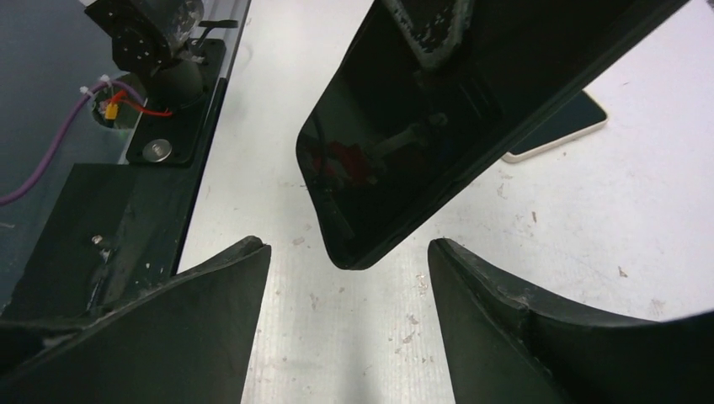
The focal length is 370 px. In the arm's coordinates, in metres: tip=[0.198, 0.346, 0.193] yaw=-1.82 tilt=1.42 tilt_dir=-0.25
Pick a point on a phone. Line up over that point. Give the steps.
Phone: pixel (578, 118)
Spot straight below the gripper: (346, 246)
Error right in the image ≈ 0.271 m
Error up in the image ≈ 0.241 m
Image right, in the arm's axes = (cos(yaw), sin(yaw)) = (cos(-1.82), sin(-1.82)) = (-0.247, -0.969)
Image up, in the arm's axes = (-sin(yaw), cos(yaw)) = (0.969, -0.247)
Move = error right * image right + error up * image up = 0.271 * (-0.247, -0.969) + 0.241 * (0.969, -0.247) = (0.167, -0.322) m
Target = tip + move = (0.198, 0.346) + (0.167, -0.322) = (0.365, 0.024) m
Distance to move = sqrt(0.167^2 + (-0.322)^2) = 0.363 m
Already lined up (within 0.02 m)? 0.363 >= 0.02, so no
